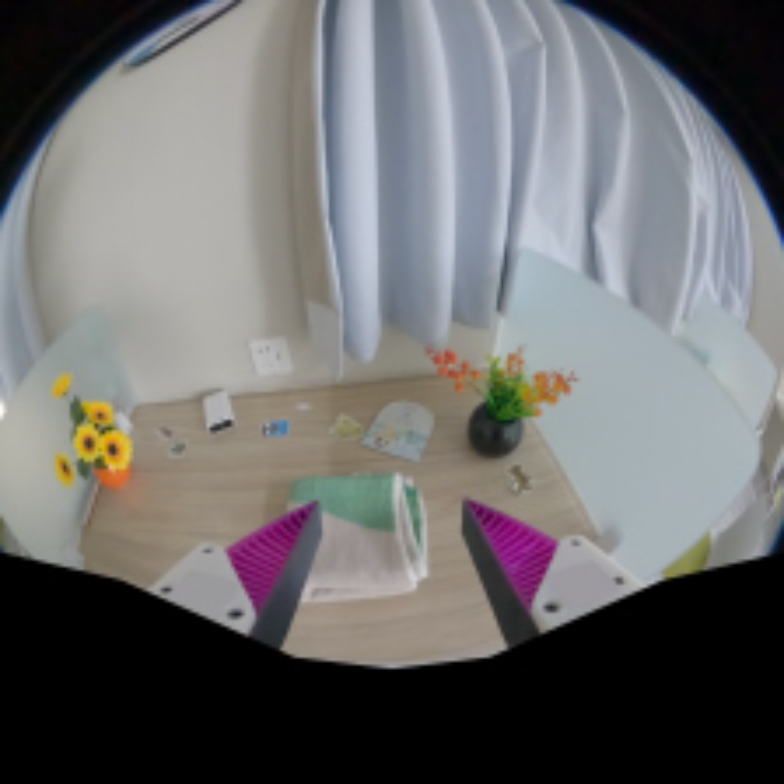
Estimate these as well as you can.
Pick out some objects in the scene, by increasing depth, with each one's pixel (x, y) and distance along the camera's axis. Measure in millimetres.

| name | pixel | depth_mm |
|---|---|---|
| green and white towel | [372, 526] | 406 |
| orange flower plant | [509, 390] | 467 |
| small sticker | [519, 481] | 491 |
| black vase | [488, 435] | 505 |
| small sticker | [176, 449] | 525 |
| white rectangular device | [218, 411] | 587 |
| small sticker | [281, 428] | 591 |
| small sticker | [344, 428] | 594 |
| white wall socket | [267, 355] | 625 |

